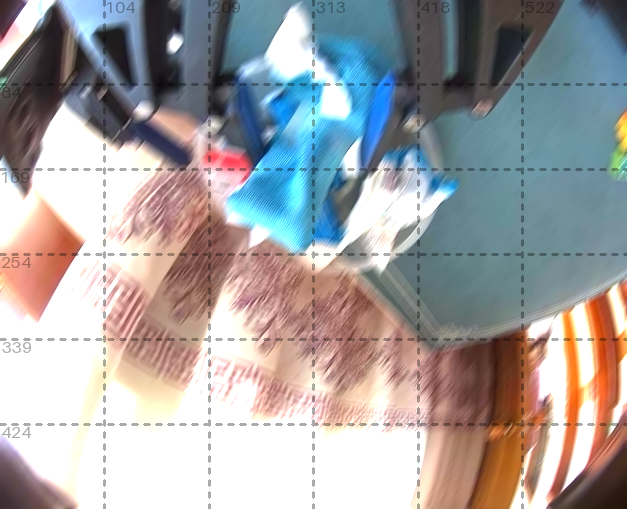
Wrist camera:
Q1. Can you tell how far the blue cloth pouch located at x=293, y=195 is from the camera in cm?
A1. 9.6 cm.

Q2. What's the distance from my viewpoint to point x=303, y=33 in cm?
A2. 7.2 cm.

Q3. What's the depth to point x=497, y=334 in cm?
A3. 34.0 cm.

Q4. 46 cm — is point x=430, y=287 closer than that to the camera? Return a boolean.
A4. True

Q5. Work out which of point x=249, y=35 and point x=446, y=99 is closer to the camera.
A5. Point x=446, y=99.

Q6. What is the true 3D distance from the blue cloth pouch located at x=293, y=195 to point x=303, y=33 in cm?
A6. 6.9 cm.

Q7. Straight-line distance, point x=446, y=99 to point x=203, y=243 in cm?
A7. 29.7 cm.

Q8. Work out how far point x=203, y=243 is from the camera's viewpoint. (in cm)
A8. 28.9 cm.

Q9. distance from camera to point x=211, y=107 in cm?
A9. 6.7 cm.

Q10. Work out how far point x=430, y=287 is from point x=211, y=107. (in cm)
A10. 32.7 cm.

